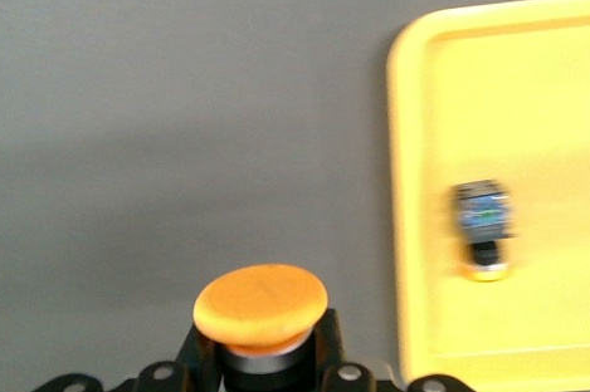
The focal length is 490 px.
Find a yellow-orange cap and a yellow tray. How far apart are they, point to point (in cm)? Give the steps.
Yellow-orange cap: at (257, 308), depth: about 13.8 cm
Yellow tray: at (551, 97), depth: about 36.0 cm
Gap in the image plane: about 22.5 cm
Depth gap = 36.0 - 13.8 = 22.2 cm
Distance = sqrt(gap in the image plane^2 + depth gap^2) = sqrt(22.5^2 + 22.2^2) = 31.6 cm
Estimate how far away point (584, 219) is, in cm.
39.5
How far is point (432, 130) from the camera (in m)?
0.372
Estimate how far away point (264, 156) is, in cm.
39.0
